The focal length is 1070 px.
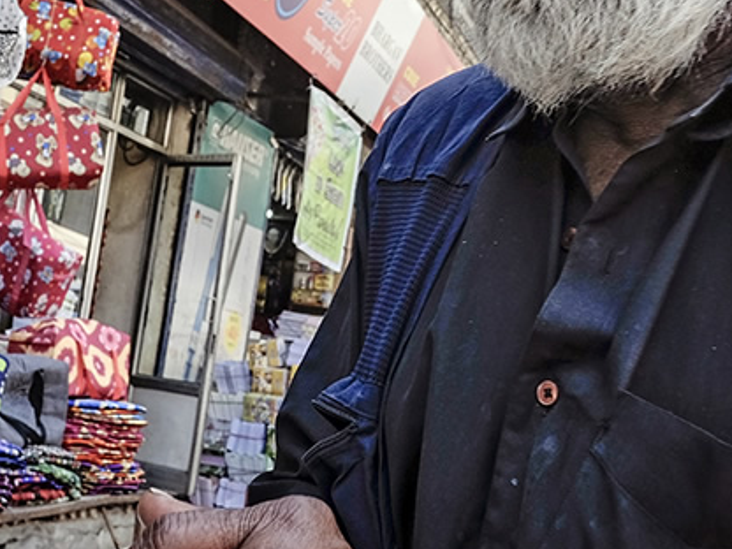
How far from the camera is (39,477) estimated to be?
13.7ft

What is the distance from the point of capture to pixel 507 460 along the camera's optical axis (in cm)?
109

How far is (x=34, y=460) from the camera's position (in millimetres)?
4341

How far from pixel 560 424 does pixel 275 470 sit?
452 mm

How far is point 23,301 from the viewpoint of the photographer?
467 centimetres

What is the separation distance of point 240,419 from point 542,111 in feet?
19.8

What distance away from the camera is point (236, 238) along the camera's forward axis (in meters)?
7.03

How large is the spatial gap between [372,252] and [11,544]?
3.76m

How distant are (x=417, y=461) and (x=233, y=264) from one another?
6.10 meters

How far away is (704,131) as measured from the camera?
112 centimetres

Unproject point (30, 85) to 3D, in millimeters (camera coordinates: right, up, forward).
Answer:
(-1373, 782, 4411)

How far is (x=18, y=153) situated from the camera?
4.28 meters

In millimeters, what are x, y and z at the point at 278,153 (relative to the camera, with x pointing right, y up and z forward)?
(-713, 1002, 8808)

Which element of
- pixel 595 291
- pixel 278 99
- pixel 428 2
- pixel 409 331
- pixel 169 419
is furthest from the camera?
pixel 428 2

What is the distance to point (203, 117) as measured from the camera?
7.25 m

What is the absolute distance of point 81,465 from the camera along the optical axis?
4.87 meters

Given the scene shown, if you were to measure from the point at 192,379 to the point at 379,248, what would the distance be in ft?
19.4

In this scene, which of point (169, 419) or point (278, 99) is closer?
point (169, 419)

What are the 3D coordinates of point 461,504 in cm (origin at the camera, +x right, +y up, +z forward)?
(10, -24, 113)

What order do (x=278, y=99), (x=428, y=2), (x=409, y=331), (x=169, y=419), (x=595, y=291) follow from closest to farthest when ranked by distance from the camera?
(x=595, y=291)
(x=409, y=331)
(x=169, y=419)
(x=278, y=99)
(x=428, y=2)

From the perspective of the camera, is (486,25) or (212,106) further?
(212,106)

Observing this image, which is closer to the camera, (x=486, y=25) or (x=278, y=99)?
(x=486, y=25)

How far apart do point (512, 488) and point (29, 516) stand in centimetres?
351
